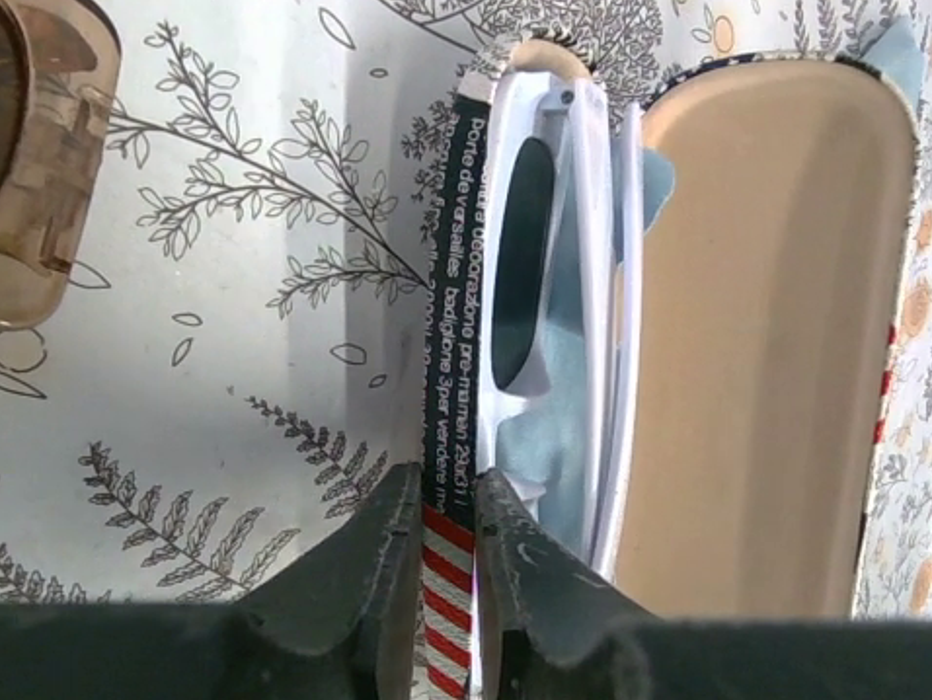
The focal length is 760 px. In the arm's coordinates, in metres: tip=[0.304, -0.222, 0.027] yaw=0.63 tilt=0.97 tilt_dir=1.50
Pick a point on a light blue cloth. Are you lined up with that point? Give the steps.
Light blue cloth: at (541, 439)
Spot straight below the gripper: (389, 466)
Offset right in the image ≈ 0.015 m
Offset up in the image ≈ 0.009 m
Image right, in the arm's axes = (cos(yaw), sin(yaw)) = (cos(0.63), sin(0.63)) = (0.808, 0.589)
Image up, in the arm's axes = (-sin(yaw), cos(yaw)) = (-0.589, 0.808)
Move = offset right · image right + offset up · image up = 0.015 · (0.808, 0.589) + 0.009 · (-0.589, 0.808) = (0.007, 0.016) m
Target = tip + move = (0.304, -0.222) + (0.007, 0.016) = (0.311, -0.206) m
Length of the move = √(0.007² + 0.016²) = 0.017 m
Lined up (within 0.02 m)? 0.017 < 0.02, so yes
